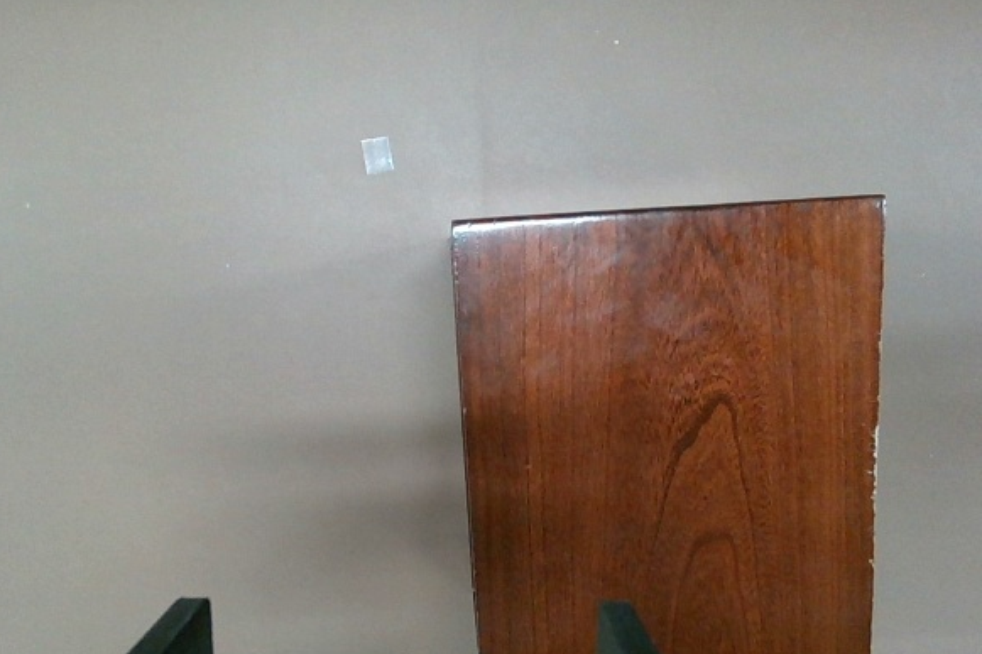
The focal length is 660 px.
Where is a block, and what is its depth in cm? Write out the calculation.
Pixel: (668, 365)
Edge pixels: (468, 484), (874, 459)
Apparent size = √((874 - 468)² + (484 - 459)²) = 407 px
True size ≈ 25.4 cm
Depth = focal length · true size / apparent size = 660 · 25.4 / 407 = 41.2 cm
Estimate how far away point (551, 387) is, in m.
0.395
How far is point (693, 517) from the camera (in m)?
0.409
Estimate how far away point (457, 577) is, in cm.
63.2
